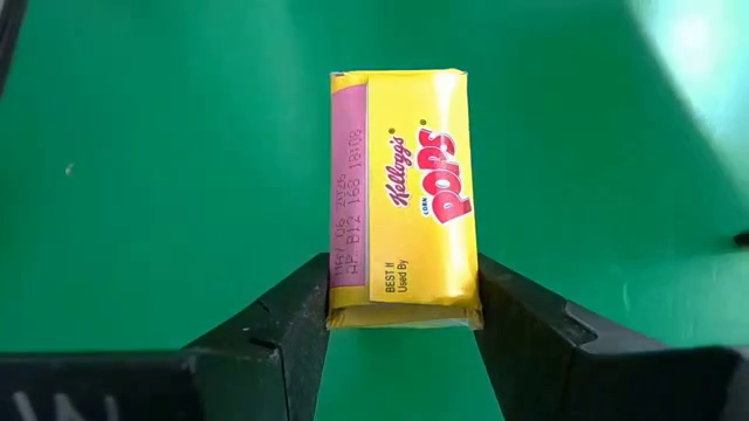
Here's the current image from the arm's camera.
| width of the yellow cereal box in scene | 4 cm |
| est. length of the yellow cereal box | 7 cm |
